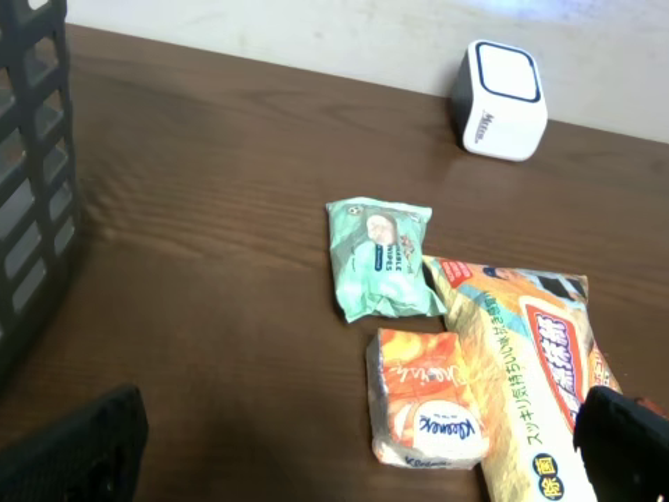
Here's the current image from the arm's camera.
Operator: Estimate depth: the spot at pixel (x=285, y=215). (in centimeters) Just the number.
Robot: 35.8
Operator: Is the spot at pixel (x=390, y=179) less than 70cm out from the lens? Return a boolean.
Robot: True
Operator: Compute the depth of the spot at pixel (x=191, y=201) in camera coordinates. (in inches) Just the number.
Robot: 13.7
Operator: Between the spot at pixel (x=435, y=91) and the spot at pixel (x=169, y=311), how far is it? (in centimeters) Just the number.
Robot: 45.7
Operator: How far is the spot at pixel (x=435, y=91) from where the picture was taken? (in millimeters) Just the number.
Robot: 583
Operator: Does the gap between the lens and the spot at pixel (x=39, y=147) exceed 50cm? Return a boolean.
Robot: False
